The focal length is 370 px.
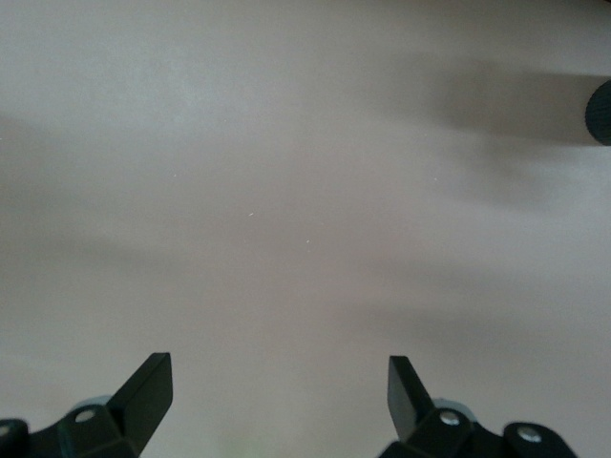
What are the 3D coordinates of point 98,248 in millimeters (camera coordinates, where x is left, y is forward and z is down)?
(341, 598, 29)

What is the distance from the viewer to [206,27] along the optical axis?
0.534 m

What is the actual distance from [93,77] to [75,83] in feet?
0.094

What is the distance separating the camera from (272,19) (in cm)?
52.9

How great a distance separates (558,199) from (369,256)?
0.973 feet

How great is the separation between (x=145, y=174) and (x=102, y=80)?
151 mm

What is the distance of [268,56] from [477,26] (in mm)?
301

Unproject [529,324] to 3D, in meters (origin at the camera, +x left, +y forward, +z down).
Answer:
(-0.358, 0.591, 0.153)

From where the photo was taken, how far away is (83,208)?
1.927ft

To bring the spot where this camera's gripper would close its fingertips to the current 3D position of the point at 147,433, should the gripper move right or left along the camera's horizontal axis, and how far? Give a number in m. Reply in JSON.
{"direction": "left", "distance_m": 0.044}

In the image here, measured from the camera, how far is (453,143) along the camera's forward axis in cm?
54.8

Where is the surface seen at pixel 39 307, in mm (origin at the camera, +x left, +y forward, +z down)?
(455, 620, 131)

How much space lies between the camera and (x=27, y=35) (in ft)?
1.791

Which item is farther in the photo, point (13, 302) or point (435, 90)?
point (13, 302)

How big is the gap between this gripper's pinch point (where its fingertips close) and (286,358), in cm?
48.1

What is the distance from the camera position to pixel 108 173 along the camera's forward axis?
576 millimetres

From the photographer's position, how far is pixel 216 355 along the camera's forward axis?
623 mm

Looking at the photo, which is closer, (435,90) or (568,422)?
(435,90)

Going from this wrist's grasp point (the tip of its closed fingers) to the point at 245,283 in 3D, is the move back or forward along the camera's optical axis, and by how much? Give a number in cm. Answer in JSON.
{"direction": "forward", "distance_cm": 43.5}

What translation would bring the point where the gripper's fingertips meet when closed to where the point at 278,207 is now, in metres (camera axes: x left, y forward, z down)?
(0.035, 0.411, -0.095)

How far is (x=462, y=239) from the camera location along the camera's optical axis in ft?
1.878

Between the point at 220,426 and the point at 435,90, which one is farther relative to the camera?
the point at 220,426

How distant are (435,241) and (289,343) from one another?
28.9cm

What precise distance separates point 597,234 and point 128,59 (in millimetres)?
759

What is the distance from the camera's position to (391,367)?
0.145 metres
